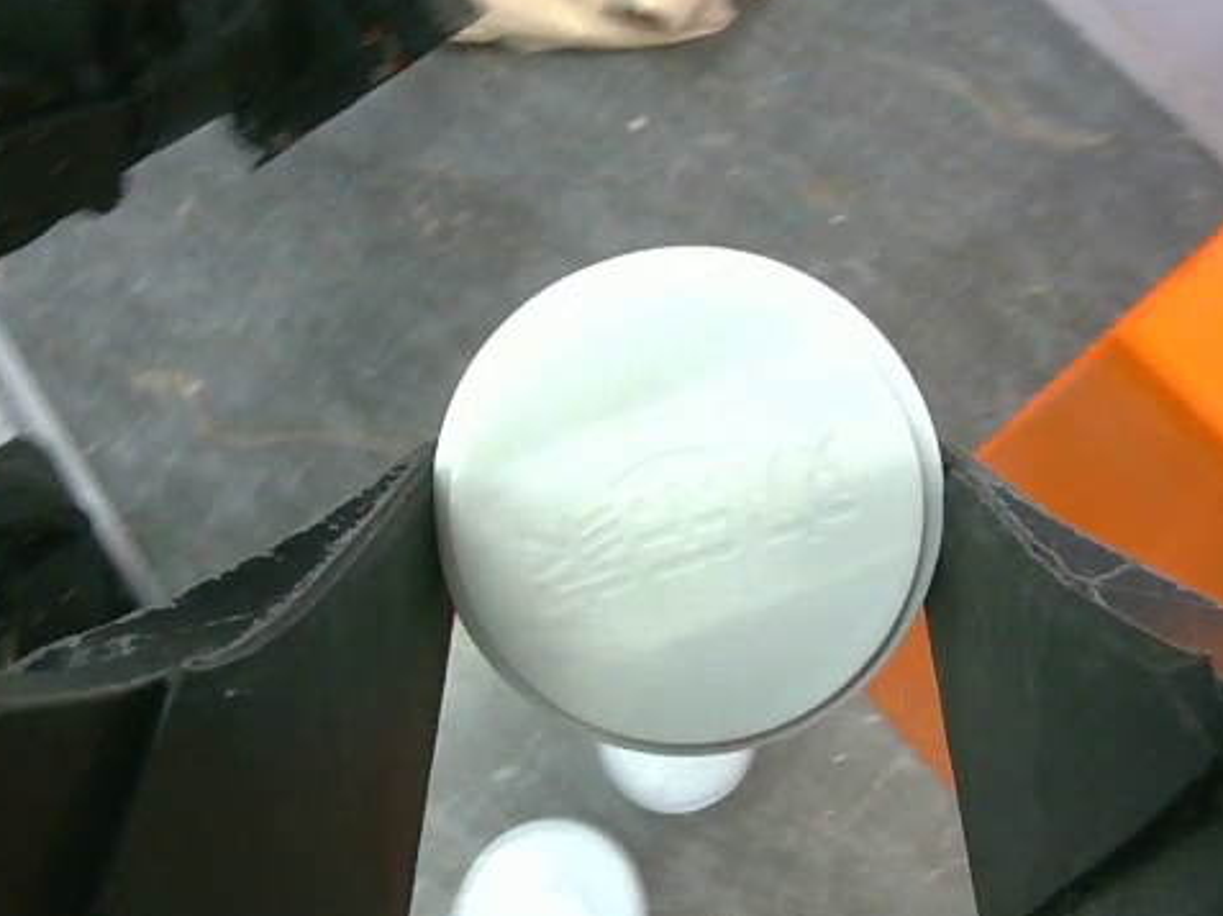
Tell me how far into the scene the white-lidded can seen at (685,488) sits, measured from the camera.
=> 13.0 cm or so.
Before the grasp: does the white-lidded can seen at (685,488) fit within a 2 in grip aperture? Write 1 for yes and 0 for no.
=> 0
